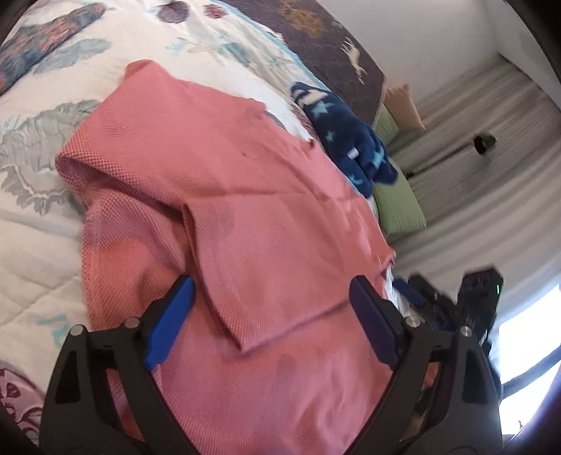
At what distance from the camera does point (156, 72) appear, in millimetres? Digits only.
126
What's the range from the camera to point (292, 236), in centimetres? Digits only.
17.3
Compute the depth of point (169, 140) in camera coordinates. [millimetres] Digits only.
127
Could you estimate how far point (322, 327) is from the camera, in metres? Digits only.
0.155
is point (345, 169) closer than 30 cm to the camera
no
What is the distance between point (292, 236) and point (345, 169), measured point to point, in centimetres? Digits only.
28.5
